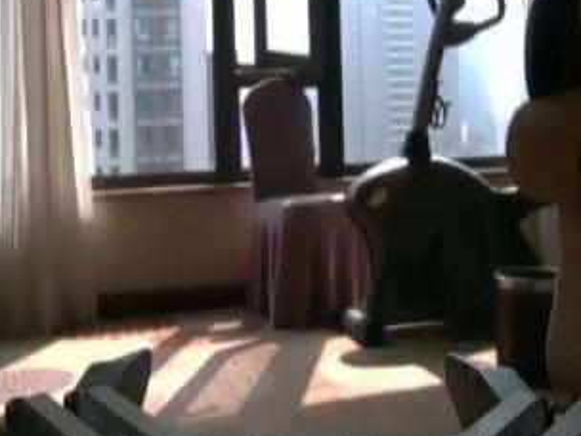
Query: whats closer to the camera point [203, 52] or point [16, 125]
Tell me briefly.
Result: Point [16, 125], it seems.
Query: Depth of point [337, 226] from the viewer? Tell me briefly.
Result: Estimated at 2.81 metres.
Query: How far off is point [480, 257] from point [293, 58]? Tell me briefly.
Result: Just about 1.29 metres.
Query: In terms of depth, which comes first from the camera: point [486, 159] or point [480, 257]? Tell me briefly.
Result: point [480, 257]
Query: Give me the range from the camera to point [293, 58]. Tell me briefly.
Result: That's 3.32 metres.
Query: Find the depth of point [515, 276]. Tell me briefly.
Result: Estimated at 1.97 metres.
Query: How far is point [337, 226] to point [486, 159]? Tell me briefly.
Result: They're about 1.22 metres apart.
